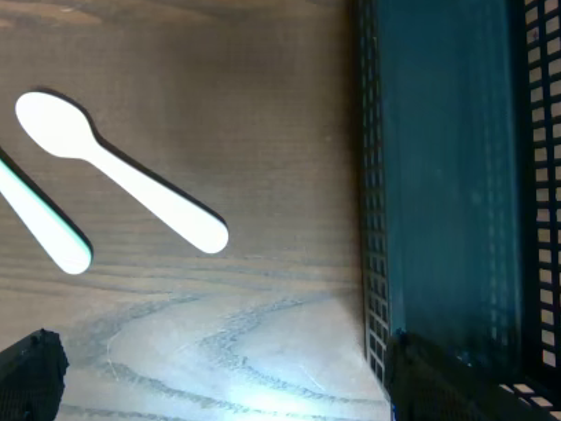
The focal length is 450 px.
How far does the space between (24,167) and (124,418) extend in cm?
17.8

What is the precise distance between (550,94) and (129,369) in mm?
307

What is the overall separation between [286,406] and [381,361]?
0.257ft

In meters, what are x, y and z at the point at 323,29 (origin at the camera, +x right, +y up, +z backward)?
(0.028, 0.120, -0.299)

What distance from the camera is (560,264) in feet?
0.916

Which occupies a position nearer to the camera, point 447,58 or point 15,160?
point 15,160

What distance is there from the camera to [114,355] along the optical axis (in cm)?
28.1

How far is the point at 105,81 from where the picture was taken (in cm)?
28.0

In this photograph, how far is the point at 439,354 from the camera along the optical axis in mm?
83

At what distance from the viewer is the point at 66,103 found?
0.898ft

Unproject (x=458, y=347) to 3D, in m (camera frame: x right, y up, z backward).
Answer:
(0.113, -0.088, -0.307)

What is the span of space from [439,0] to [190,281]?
0.247 meters

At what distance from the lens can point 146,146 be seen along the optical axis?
0.931ft

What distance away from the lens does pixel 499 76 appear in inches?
12.20

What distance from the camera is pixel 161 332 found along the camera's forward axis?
0.285 meters

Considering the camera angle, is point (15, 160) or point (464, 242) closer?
point (15, 160)

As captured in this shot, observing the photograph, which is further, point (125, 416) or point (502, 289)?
point (502, 289)

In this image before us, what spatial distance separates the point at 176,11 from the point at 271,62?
7.2 cm

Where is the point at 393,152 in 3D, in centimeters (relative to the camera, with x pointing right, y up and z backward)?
(5.3, 2.8, -22.0)

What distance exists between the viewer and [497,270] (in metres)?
0.310

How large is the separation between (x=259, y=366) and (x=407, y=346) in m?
0.219
